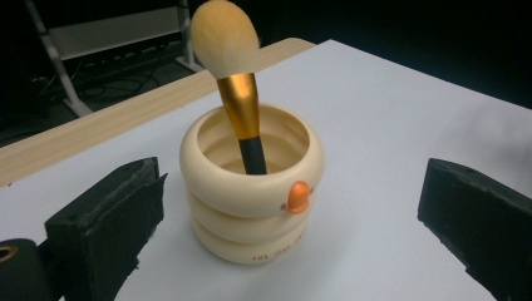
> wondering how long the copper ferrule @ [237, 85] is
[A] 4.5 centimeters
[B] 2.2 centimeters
A
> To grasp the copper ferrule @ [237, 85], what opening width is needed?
2.4 centimeters.
